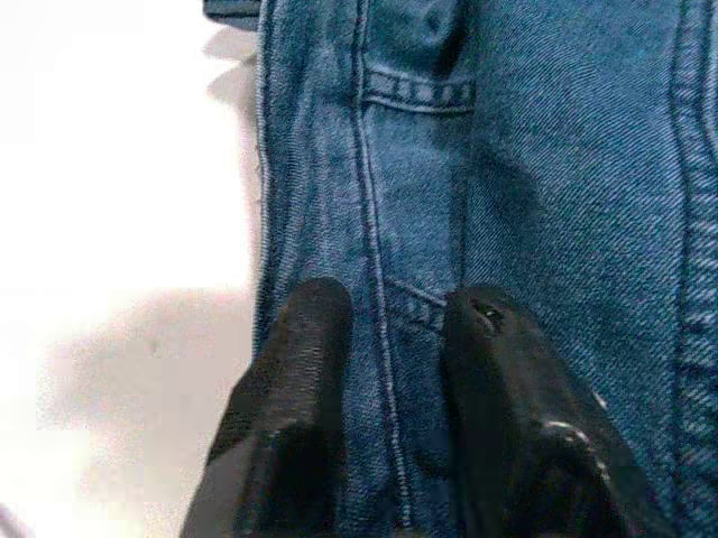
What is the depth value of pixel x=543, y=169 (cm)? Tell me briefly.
The estimated depth of pixel x=543, y=169 from the camera is 9.9 cm.
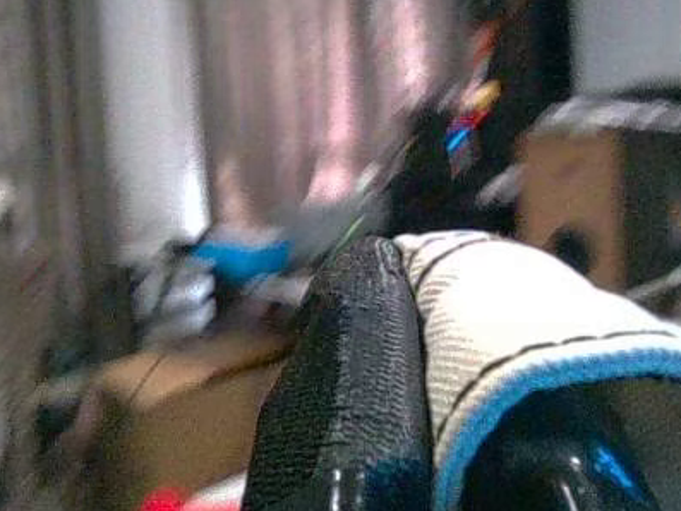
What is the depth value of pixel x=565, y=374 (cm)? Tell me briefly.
The estimated depth of pixel x=565, y=374 from the camera is 6.2 cm.
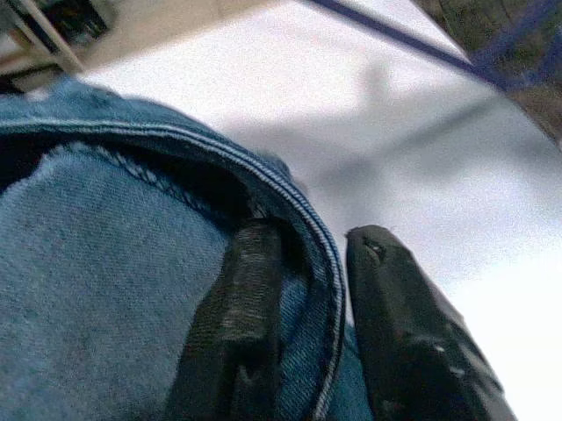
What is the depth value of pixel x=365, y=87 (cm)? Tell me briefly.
The estimated depth of pixel x=365, y=87 from the camera is 20.6 cm.
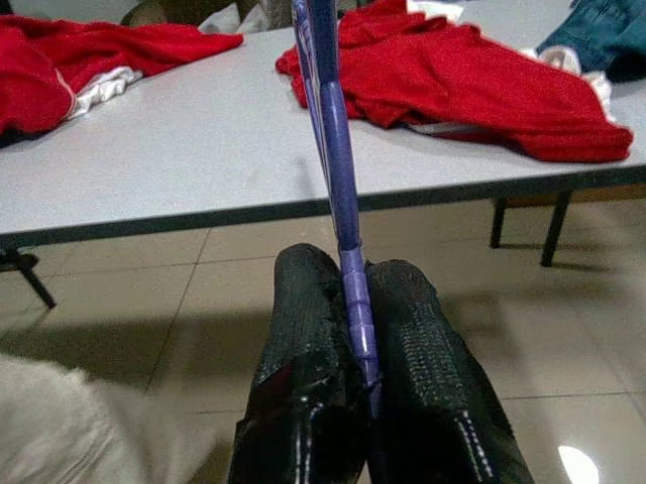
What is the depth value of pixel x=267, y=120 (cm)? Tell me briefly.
The estimated depth of pixel x=267, y=120 from the camera is 41.2 cm.
